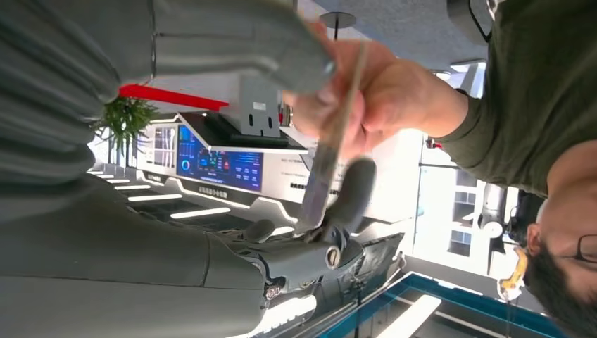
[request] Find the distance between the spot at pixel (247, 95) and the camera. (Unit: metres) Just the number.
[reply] 1.25
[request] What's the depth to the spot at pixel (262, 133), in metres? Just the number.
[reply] 1.30
